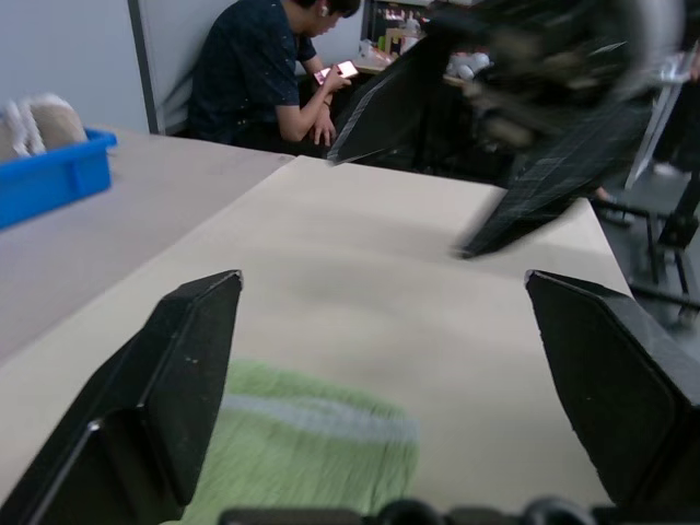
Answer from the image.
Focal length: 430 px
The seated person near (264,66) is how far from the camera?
About 1016 millimeters

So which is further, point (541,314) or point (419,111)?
Point (419,111)

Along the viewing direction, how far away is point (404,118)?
About 166 millimeters

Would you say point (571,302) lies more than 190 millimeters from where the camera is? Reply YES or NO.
NO

